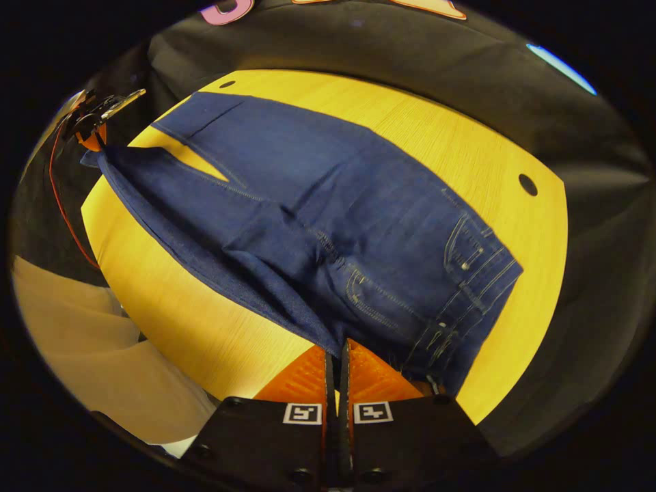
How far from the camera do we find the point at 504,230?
0.224m

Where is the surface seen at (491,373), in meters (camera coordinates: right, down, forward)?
(0.216, 0.192, 0.180)

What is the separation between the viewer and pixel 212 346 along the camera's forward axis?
219 mm

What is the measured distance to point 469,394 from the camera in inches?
6.90

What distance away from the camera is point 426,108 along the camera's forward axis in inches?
10.41

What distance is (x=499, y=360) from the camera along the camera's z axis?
18.3 cm

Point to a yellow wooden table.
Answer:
[419,129]

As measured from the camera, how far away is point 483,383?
0.177 meters

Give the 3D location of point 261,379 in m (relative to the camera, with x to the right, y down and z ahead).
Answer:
(-0.082, 0.179, 0.206)

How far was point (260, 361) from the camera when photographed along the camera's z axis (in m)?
0.211

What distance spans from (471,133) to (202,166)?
42.2 centimetres

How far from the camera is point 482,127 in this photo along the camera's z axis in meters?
0.251
